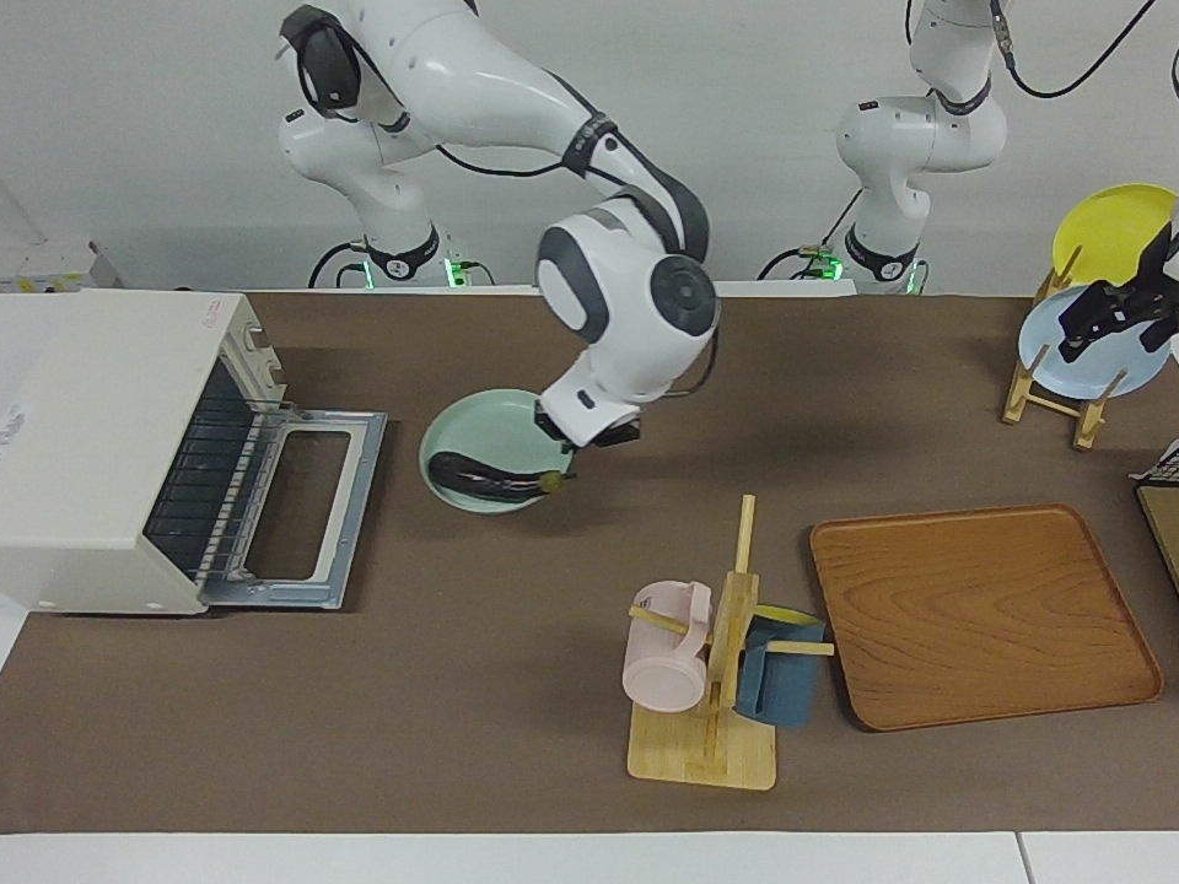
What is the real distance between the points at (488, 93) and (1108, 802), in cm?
96.1
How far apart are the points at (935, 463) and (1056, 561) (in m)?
0.194
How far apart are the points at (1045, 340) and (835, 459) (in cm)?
34.7
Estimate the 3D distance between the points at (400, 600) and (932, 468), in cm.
72.8
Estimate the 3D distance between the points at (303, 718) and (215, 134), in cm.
138.3
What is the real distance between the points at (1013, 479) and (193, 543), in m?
1.077
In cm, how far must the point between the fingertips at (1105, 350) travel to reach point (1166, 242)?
15.5
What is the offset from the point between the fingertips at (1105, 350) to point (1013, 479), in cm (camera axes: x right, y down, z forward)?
4.4, 14.4, 27.7
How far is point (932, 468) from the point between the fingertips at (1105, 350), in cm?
31.7
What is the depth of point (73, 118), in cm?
160.6
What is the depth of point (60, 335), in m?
0.891
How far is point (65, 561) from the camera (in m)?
0.767
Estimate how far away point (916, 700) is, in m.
0.861
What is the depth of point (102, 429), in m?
0.818
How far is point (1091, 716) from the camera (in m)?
0.860
